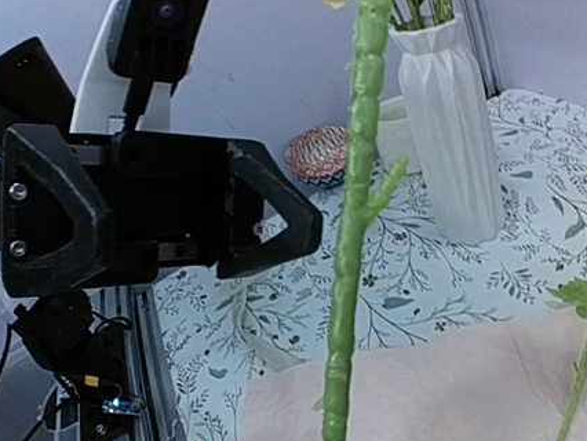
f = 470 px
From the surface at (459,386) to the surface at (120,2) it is 14.0 inches.
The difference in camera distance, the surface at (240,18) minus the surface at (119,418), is 7.3 inches.
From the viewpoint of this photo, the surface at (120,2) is 6.9 inches away.
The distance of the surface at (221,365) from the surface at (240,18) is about 18.7 inches.
